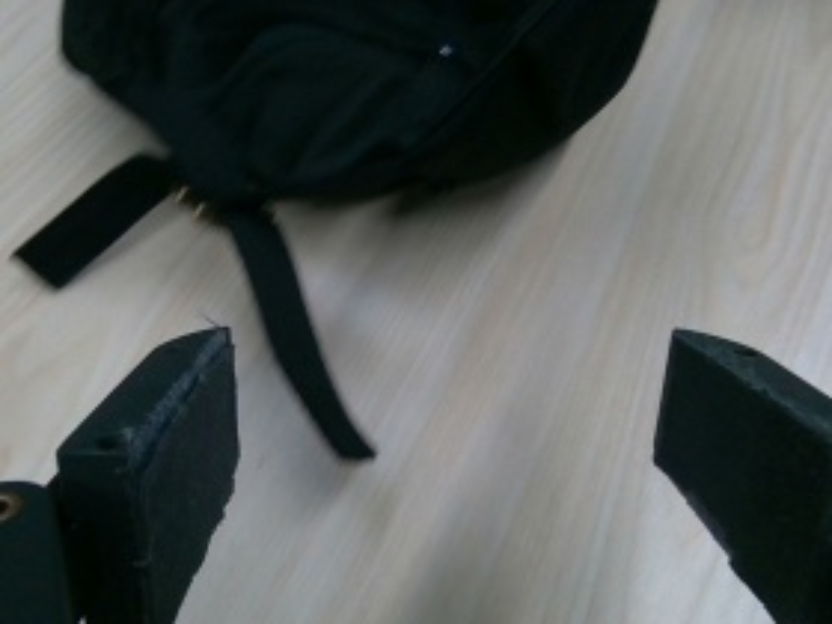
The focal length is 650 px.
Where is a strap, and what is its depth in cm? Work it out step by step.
Position in the image: (251, 224)
Endpoints: (242, 209), (349, 458)
Size in pixels = sqrt((349 - 242)^2 + (458 - 209)^2) = 271 px
Real size ≈ 7.0 cm
Distance from the camera = focal length * real size / size in pixels = 650 * 7.0 / 271 = 16.8 cm
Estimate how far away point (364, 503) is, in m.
0.17
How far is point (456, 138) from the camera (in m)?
0.15
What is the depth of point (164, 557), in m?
0.07
